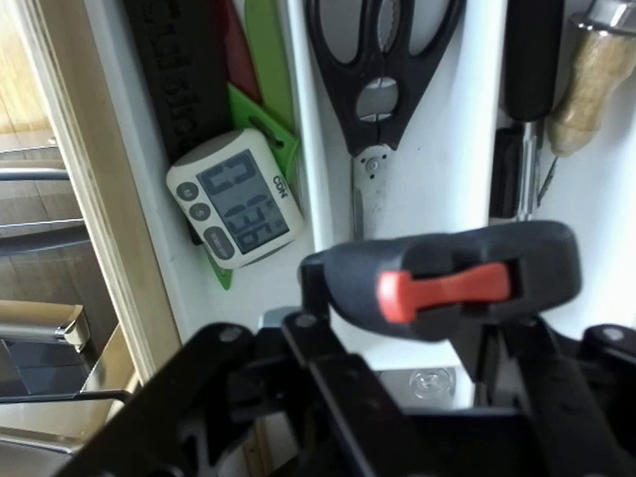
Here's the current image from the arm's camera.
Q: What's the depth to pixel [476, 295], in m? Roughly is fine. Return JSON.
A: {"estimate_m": 0.11}
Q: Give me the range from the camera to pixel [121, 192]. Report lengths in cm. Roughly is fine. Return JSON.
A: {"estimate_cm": 26}
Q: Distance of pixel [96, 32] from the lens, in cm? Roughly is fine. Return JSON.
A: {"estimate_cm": 24}
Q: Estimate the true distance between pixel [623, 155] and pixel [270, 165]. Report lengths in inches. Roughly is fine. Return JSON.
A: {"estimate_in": 8}
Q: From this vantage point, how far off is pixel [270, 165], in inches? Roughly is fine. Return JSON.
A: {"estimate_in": 12}
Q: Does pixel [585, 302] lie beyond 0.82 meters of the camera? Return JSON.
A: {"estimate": false}
